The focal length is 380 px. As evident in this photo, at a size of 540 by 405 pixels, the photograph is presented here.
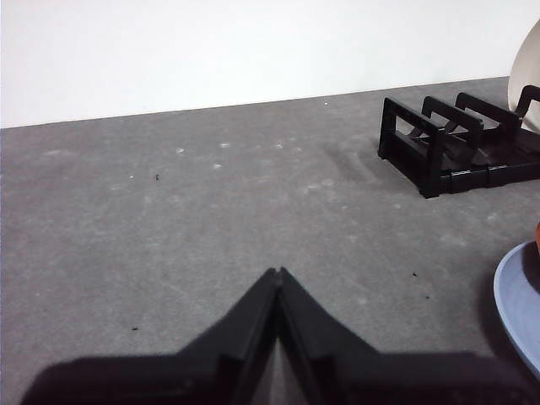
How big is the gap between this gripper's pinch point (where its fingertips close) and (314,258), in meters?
0.214

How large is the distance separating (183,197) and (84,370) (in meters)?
0.392

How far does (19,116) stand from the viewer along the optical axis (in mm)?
676

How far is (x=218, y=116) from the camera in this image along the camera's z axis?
682mm

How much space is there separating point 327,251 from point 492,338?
13.9cm

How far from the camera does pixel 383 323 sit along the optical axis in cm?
27.0

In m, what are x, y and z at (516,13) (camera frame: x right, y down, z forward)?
(0.473, -0.374, 0.752)

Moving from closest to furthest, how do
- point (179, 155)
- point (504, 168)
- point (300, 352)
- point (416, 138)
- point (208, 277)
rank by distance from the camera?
point (300, 352), point (208, 277), point (504, 168), point (416, 138), point (179, 155)

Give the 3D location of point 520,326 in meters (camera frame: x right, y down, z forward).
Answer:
(0.161, 0.082, 0.254)

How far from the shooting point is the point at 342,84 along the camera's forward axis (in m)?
0.762

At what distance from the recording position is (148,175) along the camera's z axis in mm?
487

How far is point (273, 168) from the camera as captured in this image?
49.1 centimetres

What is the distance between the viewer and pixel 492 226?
0.363 metres

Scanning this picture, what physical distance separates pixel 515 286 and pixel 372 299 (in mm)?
104

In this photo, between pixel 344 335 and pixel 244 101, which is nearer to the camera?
pixel 344 335

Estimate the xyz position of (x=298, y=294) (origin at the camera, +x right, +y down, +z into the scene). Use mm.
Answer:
(6, 26, 107)

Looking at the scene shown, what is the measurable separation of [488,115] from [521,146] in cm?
7.2

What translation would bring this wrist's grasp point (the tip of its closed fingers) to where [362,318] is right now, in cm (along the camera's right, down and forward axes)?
(6.1, 5.3, 15.2)

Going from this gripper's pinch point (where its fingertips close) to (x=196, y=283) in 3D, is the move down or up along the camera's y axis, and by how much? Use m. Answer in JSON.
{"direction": "down", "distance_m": 0.036}

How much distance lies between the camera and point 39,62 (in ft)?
2.101

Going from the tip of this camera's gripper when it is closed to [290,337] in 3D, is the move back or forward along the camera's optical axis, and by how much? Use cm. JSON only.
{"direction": "back", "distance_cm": 2.9}

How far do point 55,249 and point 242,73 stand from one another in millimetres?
475

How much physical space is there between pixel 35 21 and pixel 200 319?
0.597 m

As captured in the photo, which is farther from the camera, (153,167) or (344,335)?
(153,167)

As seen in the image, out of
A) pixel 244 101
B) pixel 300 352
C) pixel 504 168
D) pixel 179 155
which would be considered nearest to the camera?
pixel 300 352

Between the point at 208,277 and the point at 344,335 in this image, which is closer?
the point at 344,335

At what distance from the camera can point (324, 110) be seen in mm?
682
